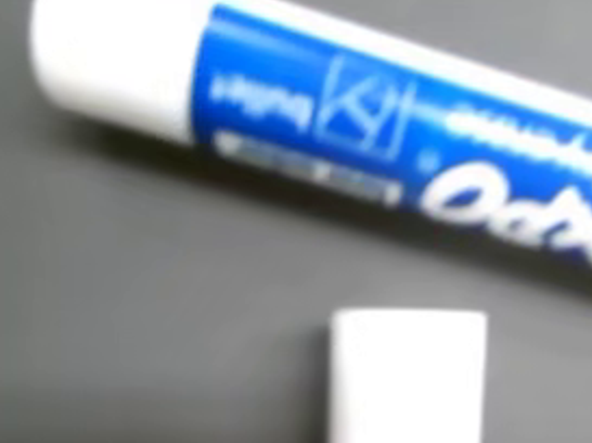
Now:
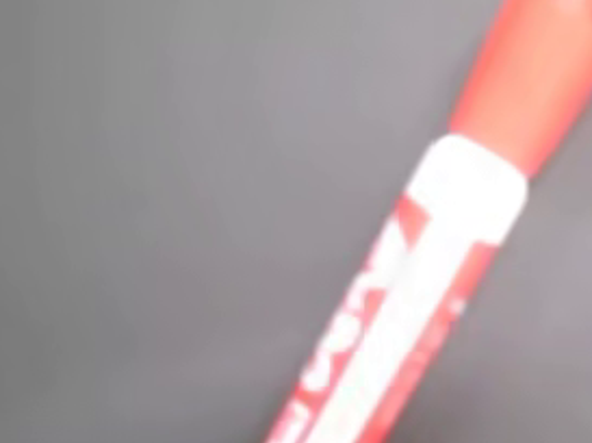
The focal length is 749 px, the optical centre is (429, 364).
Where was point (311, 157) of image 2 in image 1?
out of view
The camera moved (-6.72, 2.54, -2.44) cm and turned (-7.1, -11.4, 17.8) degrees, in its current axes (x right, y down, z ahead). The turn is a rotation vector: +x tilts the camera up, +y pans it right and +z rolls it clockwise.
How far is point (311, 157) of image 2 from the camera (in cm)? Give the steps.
In image 1: out of view, so can't triangulate
Depth by eye ≈ 14.4 cm
